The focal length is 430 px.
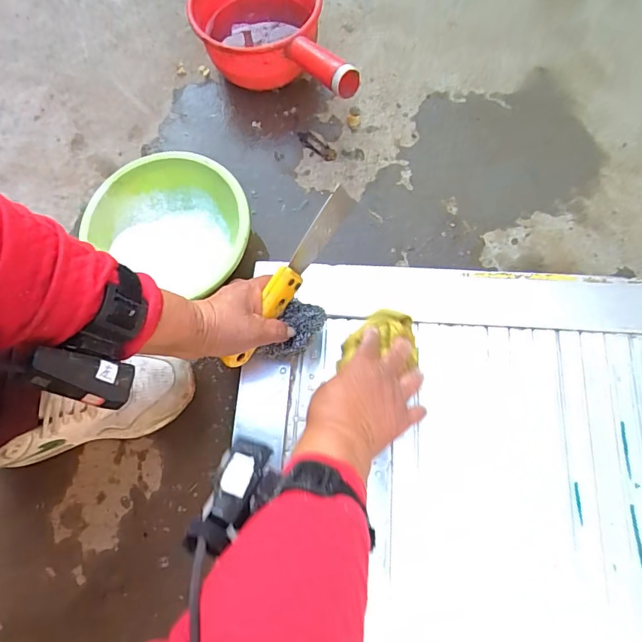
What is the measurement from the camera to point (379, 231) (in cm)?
55.6

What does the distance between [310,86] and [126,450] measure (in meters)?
0.550

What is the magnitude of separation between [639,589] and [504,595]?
124 millimetres

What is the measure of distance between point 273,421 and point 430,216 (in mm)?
326

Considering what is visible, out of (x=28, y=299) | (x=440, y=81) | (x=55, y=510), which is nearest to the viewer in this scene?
(x=28, y=299)

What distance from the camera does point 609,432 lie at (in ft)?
1.465

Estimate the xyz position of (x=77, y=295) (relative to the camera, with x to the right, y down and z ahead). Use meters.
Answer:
(-0.166, -0.017, 0.294)

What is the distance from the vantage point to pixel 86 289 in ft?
0.978

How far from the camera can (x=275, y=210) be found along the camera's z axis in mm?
580

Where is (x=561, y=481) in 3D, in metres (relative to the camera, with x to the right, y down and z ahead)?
(0.242, 0.161, 0.433)

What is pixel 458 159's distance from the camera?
580 millimetres

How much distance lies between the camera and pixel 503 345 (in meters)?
0.479

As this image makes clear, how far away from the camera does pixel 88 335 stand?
1.030 ft

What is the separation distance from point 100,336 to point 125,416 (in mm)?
153

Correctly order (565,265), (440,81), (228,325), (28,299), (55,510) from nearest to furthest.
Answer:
(28,299) < (228,325) < (55,510) < (565,265) < (440,81)

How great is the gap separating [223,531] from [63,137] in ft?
2.037

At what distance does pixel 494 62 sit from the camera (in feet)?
2.066

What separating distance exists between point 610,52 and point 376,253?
489mm

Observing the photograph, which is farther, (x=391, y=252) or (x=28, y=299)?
(x=391, y=252)

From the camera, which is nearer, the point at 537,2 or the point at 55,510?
the point at 55,510

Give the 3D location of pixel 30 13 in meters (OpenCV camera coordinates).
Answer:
(-0.465, -0.493, 0.689)

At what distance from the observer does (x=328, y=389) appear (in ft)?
1.272

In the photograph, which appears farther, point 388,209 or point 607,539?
point 388,209
